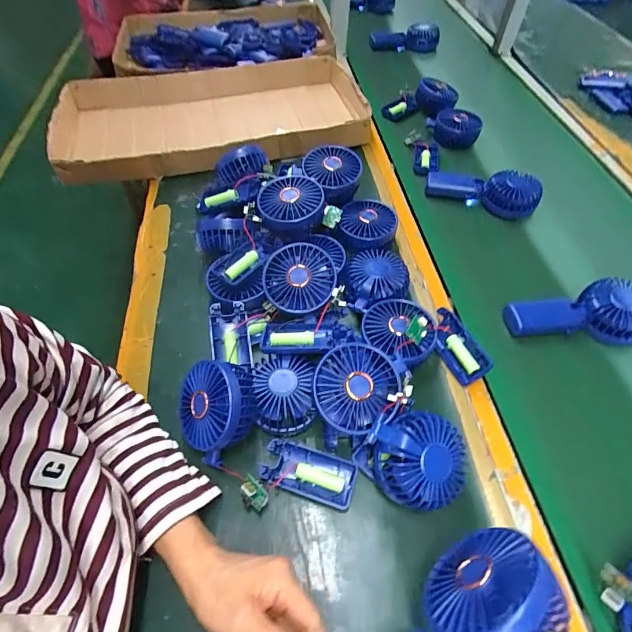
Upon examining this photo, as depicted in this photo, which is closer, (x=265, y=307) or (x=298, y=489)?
(x=298, y=489)

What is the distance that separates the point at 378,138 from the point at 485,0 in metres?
1.052

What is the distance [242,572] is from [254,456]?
5.06 inches

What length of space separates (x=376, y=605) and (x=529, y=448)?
31.0 cm

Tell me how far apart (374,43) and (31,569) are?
1.260 meters

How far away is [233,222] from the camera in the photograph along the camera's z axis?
511 mm

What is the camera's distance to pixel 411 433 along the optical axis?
0.356 metres

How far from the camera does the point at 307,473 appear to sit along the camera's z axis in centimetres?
39.2

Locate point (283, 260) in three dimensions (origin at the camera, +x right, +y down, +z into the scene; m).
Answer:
(-0.040, -0.068, 0.480)

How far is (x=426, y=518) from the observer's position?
38.2 cm

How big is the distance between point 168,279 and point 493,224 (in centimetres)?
53.7

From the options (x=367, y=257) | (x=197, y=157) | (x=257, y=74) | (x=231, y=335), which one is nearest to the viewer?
(x=231, y=335)

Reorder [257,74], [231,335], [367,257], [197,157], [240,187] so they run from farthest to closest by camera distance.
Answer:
1. [257,74]
2. [197,157]
3. [240,187]
4. [367,257]
5. [231,335]

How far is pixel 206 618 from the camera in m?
0.284

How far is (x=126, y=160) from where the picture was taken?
65.5 centimetres

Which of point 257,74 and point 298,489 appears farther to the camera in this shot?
point 257,74

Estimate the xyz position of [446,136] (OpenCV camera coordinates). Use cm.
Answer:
(25.8, -35.5, 77.8)

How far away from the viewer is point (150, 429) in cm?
38.1

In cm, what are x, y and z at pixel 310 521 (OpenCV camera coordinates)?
(-0.5, 19.6, 37.5)

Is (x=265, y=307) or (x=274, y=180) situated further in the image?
(x=274, y=180)

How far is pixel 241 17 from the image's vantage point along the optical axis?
109.0cm

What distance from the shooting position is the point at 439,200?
2.293 ft

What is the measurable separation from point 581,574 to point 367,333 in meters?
0.354
